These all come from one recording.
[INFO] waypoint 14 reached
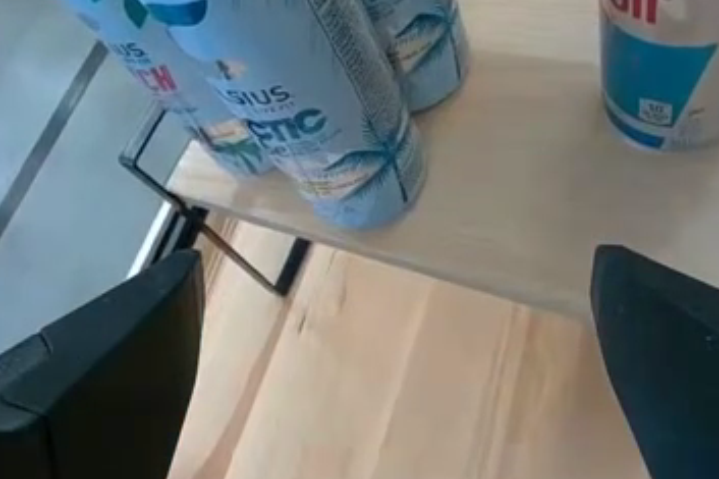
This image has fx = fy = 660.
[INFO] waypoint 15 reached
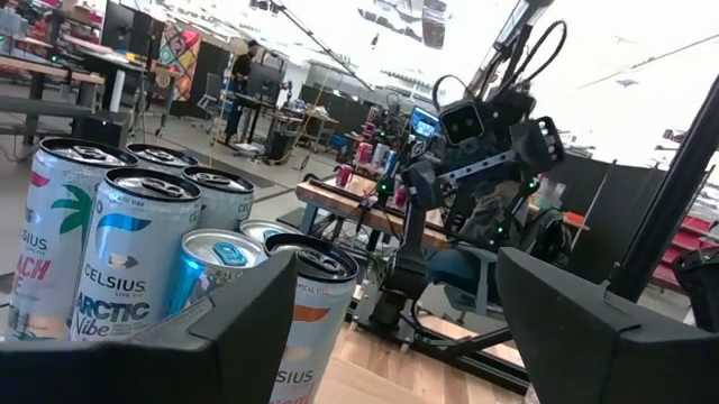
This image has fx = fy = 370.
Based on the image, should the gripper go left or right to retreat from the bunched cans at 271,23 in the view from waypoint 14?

right

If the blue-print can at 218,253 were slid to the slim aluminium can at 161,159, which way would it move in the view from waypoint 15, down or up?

up

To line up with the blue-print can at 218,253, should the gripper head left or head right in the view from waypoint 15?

left

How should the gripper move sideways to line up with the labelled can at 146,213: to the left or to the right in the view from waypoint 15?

left

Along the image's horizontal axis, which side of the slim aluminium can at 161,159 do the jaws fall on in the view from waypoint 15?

right

